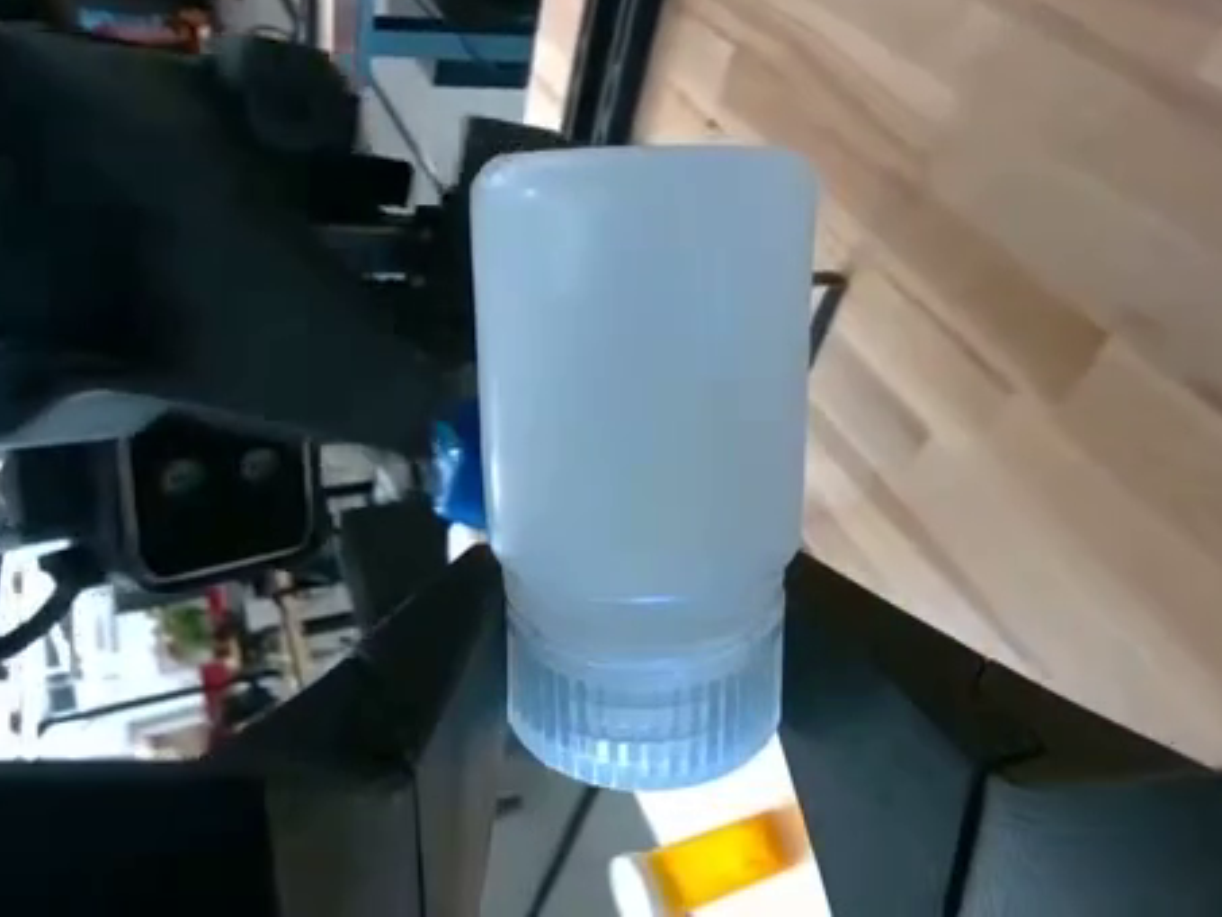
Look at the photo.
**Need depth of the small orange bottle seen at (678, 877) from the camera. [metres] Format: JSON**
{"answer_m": 0.307}

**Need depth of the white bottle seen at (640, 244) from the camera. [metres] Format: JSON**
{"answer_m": 0.081}

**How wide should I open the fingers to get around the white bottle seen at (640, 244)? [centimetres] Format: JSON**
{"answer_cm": 3.4}

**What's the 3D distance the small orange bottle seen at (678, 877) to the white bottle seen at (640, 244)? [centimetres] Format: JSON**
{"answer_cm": 28.6}

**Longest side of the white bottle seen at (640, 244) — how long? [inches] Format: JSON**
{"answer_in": 2.6}

